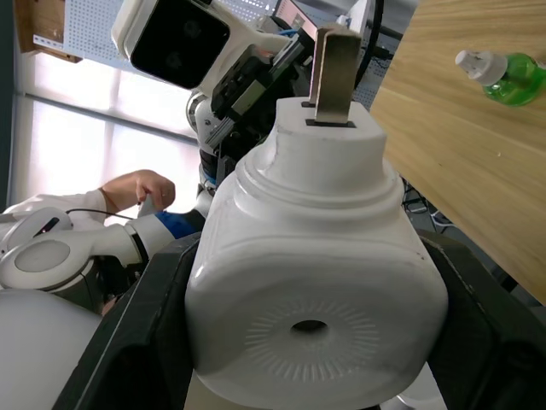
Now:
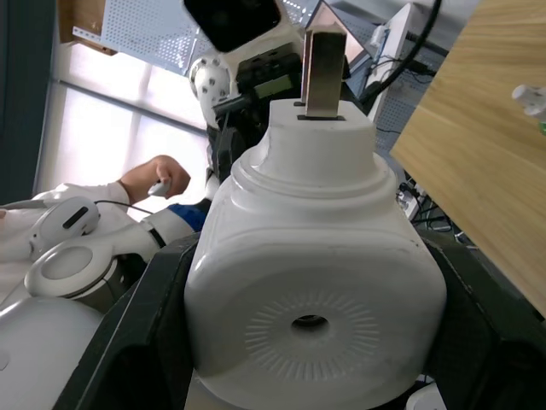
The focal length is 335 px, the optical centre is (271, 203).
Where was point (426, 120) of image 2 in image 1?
[389, 100]
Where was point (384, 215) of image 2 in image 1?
on the gripper
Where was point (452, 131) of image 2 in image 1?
[412, 107]
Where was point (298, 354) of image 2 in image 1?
moved
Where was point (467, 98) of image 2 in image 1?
[422, 74]
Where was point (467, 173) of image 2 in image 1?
[426, 144]
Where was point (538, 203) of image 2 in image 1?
[489, 163]
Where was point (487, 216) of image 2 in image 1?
[446, 181]
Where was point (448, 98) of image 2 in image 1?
[406, 77]
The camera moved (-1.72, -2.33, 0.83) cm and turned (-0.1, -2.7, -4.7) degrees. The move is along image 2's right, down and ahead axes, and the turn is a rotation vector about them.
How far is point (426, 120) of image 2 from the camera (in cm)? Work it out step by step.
Match in image 1: (389, 100)
Lens distortion: small
Corrected for the turn = (389, 100) rotated by (0.1, 2.7, 4.7) degrees = (415, 108)
Shift in y = 108 - 120 = -12 px
Pixels from centre = 108 - 203 = -95 px
Depth = (focal length * move down - pixels from centre * move ahead) / shift = (335 * (-2.33) - (-95) * 0.83) / (-12) = (-780.55 - (-78.85)) / (-12) = -701.7 / (-12) = 58.5 cm
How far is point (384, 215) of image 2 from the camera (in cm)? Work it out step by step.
Match in image 1: it moves with the camera, so can't triangulate
Estimated depth ≈ 7.0 cm
